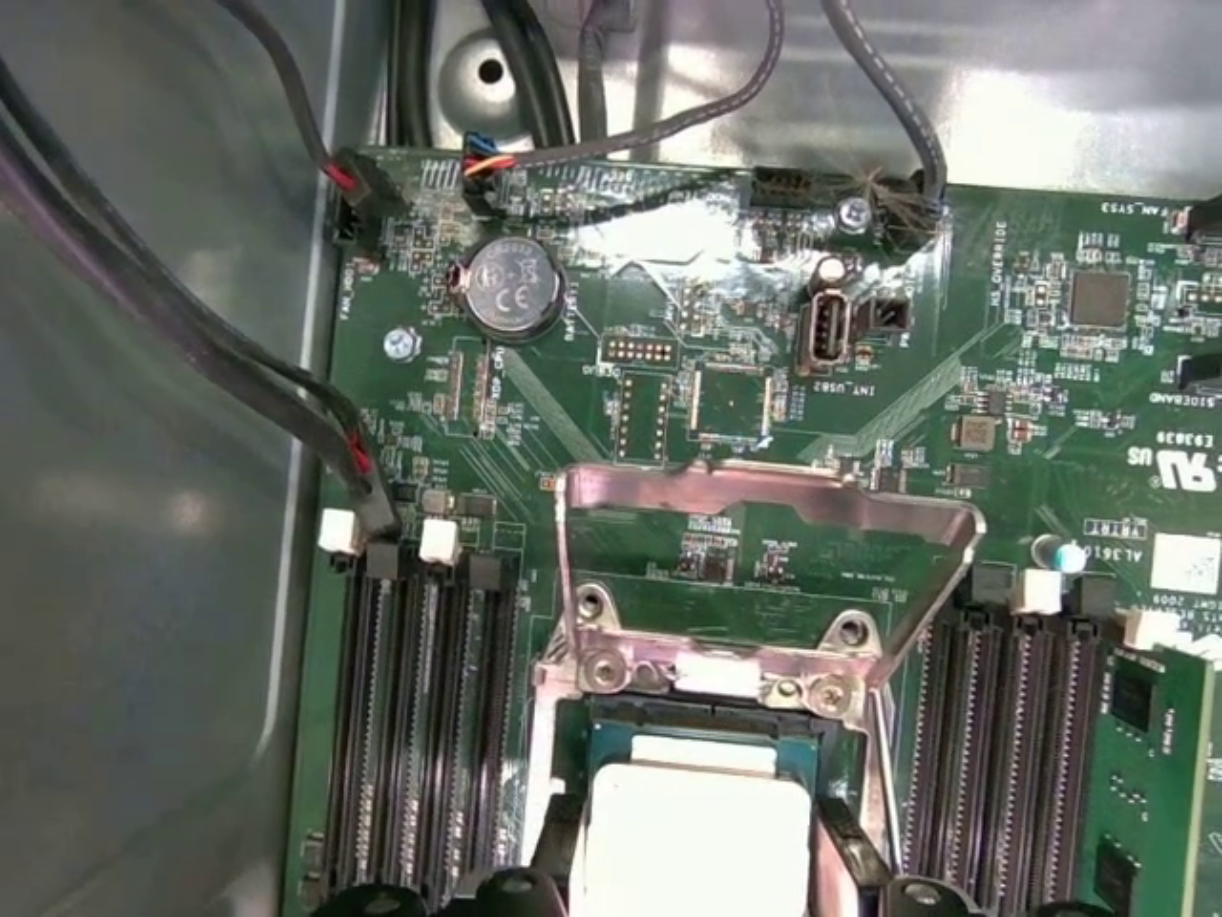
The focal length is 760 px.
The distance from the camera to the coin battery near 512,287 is 6.0 in.
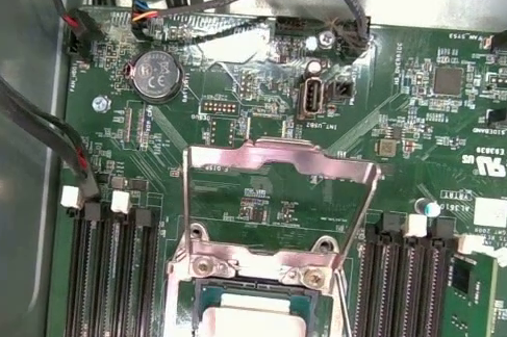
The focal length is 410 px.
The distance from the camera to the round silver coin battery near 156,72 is 6.7 in.
